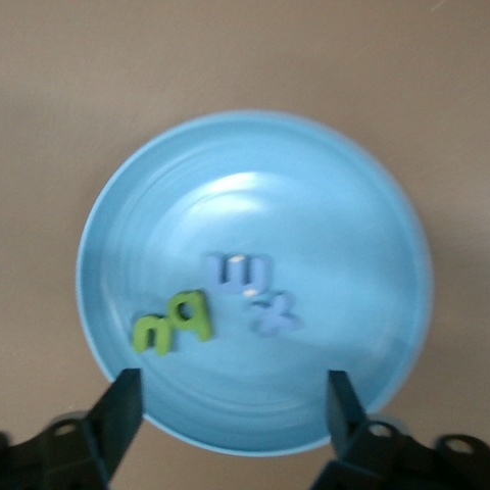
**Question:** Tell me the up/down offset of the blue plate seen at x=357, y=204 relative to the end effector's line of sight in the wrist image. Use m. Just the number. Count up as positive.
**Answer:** 0.082

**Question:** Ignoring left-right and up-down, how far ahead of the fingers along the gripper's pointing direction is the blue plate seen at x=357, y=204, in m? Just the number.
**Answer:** 0.067

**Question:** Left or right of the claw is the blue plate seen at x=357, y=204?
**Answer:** right

